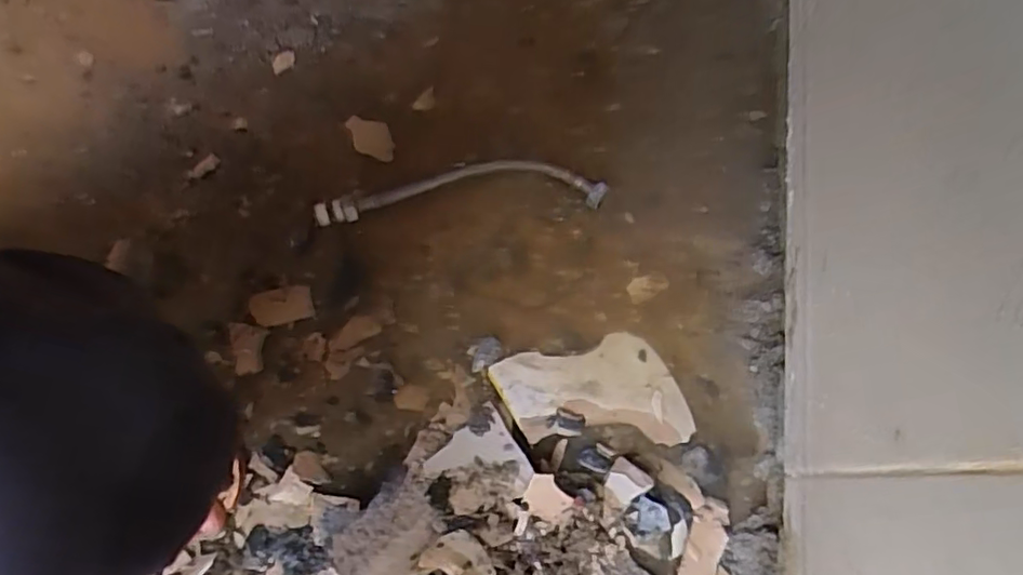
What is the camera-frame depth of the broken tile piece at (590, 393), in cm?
48.4
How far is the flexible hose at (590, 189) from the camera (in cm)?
52.8
